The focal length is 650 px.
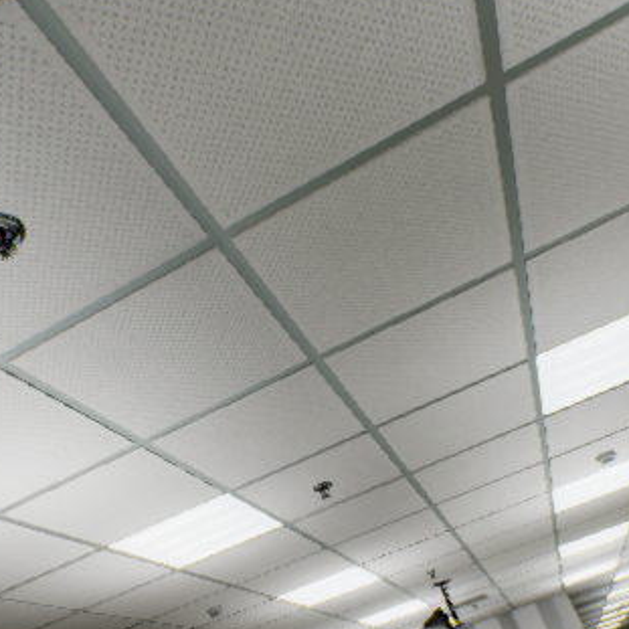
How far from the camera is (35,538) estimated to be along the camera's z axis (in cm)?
372

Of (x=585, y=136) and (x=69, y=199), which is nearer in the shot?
(x=69, y=199)

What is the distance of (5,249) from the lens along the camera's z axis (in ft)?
6.35

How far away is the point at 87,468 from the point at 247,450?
90 cm

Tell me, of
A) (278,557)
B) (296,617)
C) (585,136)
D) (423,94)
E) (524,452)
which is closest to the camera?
(423,94)

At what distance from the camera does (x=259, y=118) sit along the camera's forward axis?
2.00 metres

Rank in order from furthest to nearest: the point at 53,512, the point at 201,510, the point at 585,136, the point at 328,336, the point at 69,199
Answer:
the point at 201,510 → the point at 53,512 → the point at 328,336 → the point at 585,136 → the point at 69,199

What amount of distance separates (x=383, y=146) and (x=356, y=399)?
5.43 feet

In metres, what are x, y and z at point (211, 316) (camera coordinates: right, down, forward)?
(-0.43, 0.02, 2.63)

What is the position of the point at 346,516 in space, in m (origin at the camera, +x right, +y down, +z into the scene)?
(0.25, 1.66, 5.11)

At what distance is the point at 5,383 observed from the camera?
2.53 metres

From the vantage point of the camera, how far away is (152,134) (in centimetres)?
192

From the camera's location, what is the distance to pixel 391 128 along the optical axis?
86.6 inches

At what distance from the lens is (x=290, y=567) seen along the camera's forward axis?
19.0ft

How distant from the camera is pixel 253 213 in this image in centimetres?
230

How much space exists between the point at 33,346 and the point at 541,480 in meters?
4.84

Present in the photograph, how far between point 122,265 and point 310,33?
37.7 inches

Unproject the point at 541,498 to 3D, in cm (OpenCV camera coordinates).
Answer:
(221, 184, 637)

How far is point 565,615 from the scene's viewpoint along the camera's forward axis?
12.5m

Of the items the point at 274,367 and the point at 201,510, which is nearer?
the point at 274,367

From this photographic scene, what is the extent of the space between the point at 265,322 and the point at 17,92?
1351mm

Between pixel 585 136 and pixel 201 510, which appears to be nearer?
pixel 585 136

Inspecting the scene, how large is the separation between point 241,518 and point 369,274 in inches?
97.9
